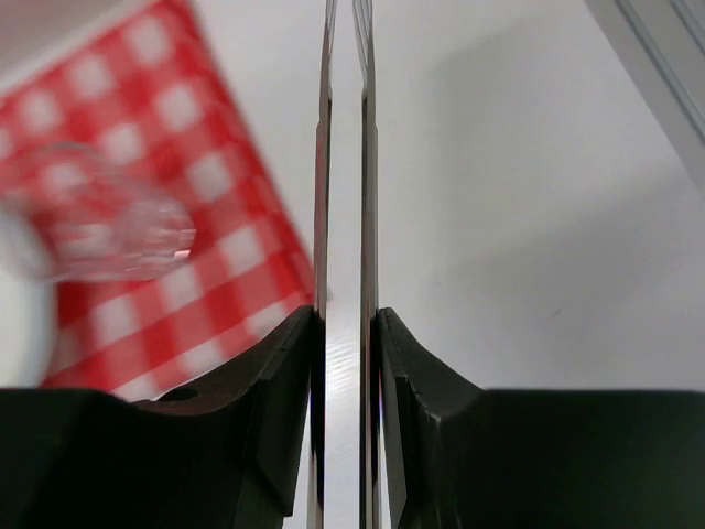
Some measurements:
**Question:** Give me the range from the camera to point 335,196. Give it in centimeters.
**Answer:** 31.8cm.

**Question:** How far is point 335,196 away from point 629,379 (centimeters)?
**Answer:** 22.9cm.

**Question:** What distance is there between point 39,116 and point 492,225 (centimeters)?
**Answer:** 39.0cm.

**Question:** Guess how far point 639,175 is from the lens. Give it in centimeters.
**Answer:** 28.2cm.

**Question:** From the viewpoint of this shot, is point 492,225 under 22cm away?
**Answer:** No.

**Question:** Range to point 430,279 (centimeters)?
**Answer:** 29.9cm.

**Question:** Find the distance between point 629,379 and the camera. Give it in centimeters.
**Answer:** 26.8cm.

**Question:** which one closer to camera, point 39,116 or point 62,254?
**Answer:** Point 62,254.

